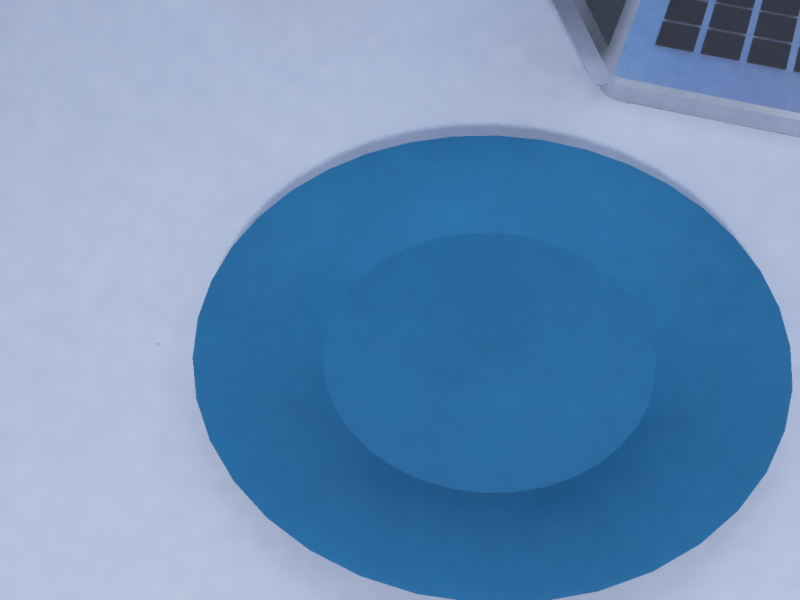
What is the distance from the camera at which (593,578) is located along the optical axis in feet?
1.144

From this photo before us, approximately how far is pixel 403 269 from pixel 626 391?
0.304ft

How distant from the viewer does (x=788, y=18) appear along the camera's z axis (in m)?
0.521

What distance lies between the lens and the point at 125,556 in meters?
0.372

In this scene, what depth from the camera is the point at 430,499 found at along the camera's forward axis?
1.230ft

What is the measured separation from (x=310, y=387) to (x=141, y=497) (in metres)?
0.065

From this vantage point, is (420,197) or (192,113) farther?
(192,113)

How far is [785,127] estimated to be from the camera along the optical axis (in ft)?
1.598

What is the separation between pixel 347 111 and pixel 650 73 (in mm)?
125

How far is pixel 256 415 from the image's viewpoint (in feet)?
1.283

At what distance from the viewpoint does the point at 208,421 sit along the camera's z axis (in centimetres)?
38.7

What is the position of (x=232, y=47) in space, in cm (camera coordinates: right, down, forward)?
(-7.4, -11.1, 53.6)

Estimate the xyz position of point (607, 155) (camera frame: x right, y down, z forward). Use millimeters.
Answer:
(83, -57, 486)

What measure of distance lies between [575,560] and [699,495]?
0.045m

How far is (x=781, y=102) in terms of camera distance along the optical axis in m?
0.487

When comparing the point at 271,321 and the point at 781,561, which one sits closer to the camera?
the point at 781,561

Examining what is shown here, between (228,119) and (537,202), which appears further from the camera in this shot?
(228,119)
